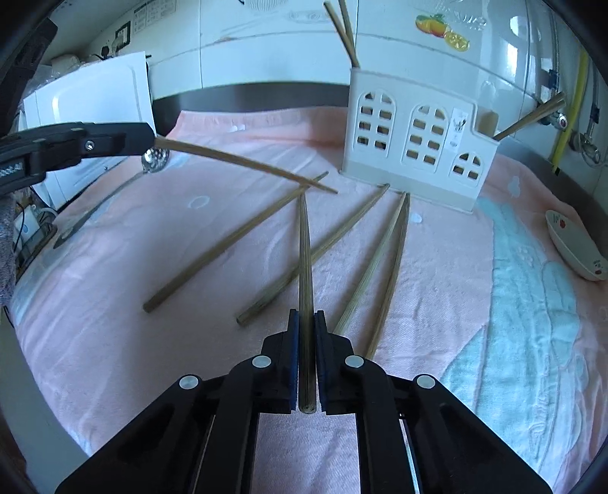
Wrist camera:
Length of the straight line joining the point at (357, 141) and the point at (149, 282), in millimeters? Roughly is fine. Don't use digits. two hundred sixty-seven millimetres
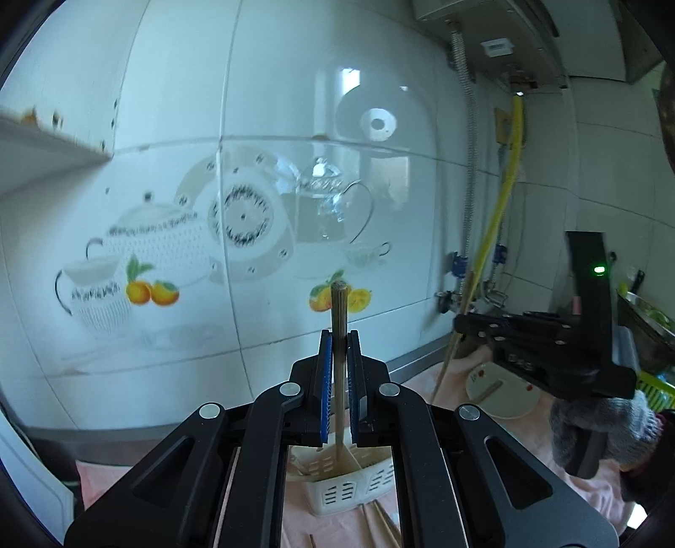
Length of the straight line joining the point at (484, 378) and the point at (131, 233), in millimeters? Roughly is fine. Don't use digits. seven hundred one millimetres
